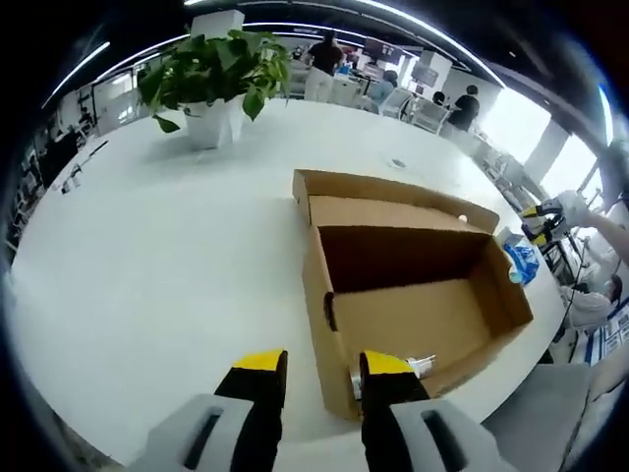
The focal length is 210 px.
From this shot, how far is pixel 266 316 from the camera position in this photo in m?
0.213

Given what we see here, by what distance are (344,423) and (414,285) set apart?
20.1 cm

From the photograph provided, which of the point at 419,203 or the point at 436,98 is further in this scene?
the point at 436,98

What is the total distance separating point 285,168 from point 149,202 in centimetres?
27.6

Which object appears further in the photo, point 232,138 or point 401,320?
point 232,138

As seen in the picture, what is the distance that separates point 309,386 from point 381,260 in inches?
6.32

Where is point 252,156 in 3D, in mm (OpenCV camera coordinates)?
(-154, -212, 387)

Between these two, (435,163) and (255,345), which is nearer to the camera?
(255,345)

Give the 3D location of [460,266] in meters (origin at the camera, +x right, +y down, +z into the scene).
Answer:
(0.233, 0.018, 0.298)

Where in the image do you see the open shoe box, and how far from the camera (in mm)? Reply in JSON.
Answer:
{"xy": [413, 295], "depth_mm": 261}

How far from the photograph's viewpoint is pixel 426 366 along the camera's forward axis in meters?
0.182

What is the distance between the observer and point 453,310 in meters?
0.259

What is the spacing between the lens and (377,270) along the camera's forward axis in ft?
0.818

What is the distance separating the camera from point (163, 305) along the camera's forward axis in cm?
18.7

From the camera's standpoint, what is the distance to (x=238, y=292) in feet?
0.724

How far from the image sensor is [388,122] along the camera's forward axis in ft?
2.598

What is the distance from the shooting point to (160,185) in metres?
0.297

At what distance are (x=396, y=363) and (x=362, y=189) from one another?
295 mm
